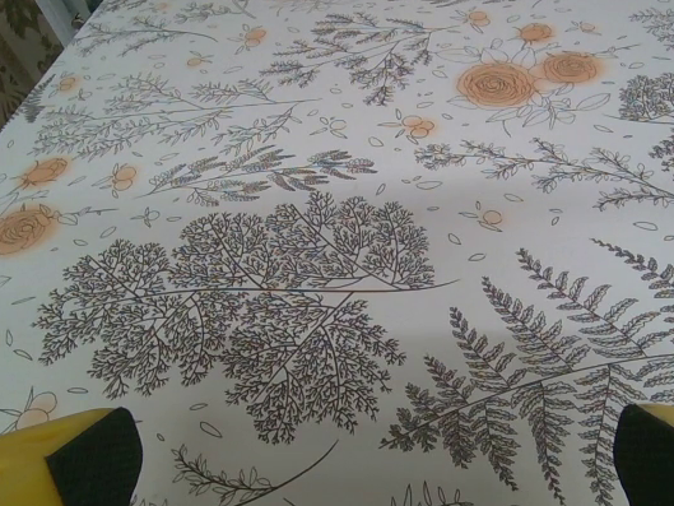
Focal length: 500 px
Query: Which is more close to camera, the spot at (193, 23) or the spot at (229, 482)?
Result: the spot at (229, 482)
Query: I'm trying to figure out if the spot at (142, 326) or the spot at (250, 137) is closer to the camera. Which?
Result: the spot at (142, 326)
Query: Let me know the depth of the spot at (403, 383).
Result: 16.3 cm
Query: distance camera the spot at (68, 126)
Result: 28.3 cm
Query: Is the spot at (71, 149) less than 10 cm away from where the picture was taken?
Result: no
